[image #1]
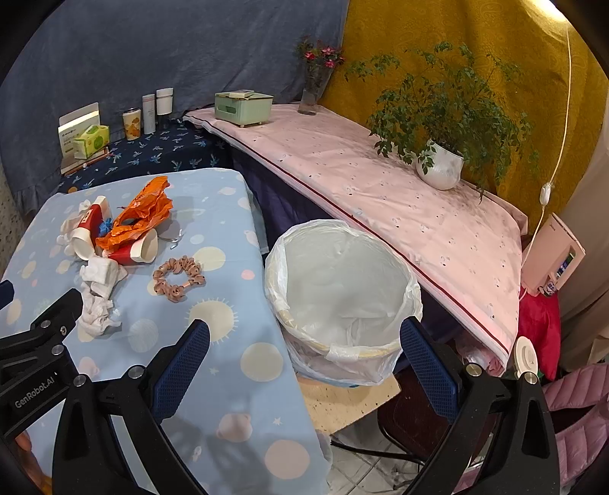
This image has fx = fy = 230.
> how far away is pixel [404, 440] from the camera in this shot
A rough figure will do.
41 cm.
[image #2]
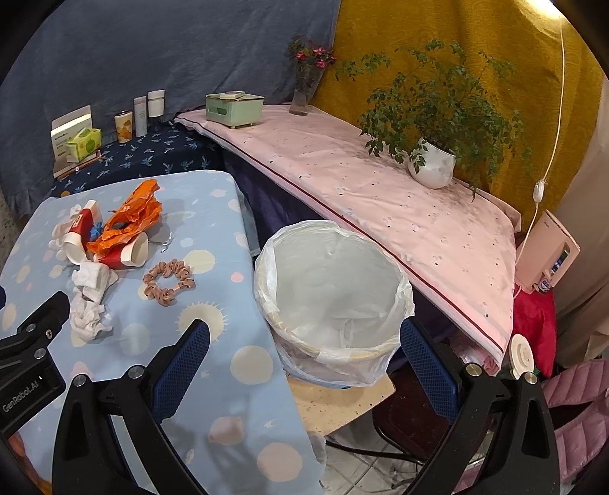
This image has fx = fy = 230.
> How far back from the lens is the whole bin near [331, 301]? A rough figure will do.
53 cm.
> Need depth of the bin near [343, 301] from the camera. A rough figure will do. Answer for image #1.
53 cm.
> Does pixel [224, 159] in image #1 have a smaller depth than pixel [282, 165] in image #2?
No.
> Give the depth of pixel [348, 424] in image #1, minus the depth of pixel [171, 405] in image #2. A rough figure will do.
34 cm.
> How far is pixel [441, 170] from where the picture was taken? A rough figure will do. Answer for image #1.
60 cm.
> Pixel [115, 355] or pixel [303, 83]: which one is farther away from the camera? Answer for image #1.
Pixel [303, 83].
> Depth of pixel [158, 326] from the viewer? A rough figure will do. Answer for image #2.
25 cm.
